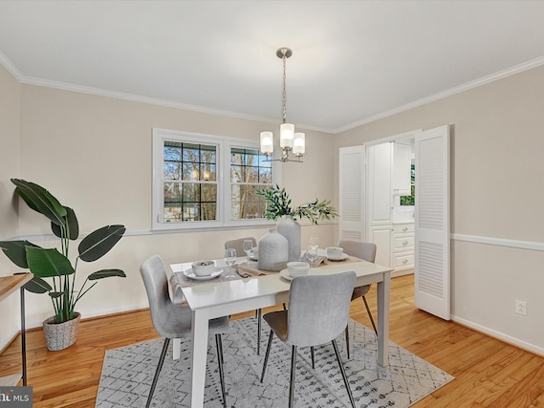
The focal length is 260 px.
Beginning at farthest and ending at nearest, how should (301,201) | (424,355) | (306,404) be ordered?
(301,201) > (424,355) > (306,404)

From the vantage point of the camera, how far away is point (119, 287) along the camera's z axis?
10.0 feet

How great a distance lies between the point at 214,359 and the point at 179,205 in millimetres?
1924

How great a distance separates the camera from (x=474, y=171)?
273 centimetres

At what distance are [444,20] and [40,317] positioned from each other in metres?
4.39

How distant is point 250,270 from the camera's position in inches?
76.6

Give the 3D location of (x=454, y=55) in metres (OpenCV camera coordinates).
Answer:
(1.54, -1.25, 2.23)

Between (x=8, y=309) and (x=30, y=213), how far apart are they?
2.96 feet

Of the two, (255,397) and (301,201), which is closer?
(255,397)

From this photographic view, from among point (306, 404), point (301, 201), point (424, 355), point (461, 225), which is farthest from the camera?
point (301, 201)

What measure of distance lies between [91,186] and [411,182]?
496 cm

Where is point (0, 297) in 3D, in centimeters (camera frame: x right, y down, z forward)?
(-139, 48, 136)

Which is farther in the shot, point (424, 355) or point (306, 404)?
point (424, 355)

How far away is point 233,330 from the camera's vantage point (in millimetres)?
2714

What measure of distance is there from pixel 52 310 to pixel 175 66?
2776 mm

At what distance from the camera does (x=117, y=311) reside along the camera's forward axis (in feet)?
9.98

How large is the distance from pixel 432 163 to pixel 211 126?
9.08 ft

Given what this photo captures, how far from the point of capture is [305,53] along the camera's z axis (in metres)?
2.20

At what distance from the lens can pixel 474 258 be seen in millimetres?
2740

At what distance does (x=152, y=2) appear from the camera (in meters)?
1.65

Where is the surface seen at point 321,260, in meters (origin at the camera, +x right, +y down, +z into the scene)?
(0.40, 0.46, 2.15)

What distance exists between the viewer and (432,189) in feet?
9.92

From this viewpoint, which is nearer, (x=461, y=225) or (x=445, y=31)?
(x=445, y=31)
